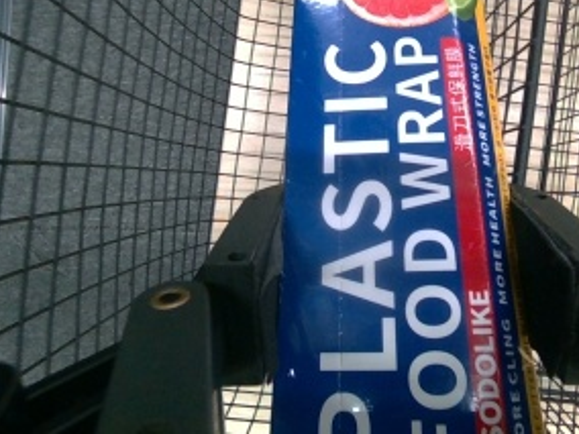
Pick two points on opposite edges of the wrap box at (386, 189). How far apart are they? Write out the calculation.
True span ≈ 4.3 cm
Opposite edges: (286, 189), (508, 189)
Span in pixels = 508 − 286 = 222 px
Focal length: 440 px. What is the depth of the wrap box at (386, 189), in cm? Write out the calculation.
Distance = focal length × true span ÷ span in pixels = 440 × 4.3 ÷ 222 = 8.5 cm
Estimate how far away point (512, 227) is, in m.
0.09
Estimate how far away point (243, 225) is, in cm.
8.2
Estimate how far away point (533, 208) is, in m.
0.08
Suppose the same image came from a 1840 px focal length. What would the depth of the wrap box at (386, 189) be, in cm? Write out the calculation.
Distance = focal length × true span ÷ span in pixels = 1840 × 4.3 ÷ 222 = 35.6 cm
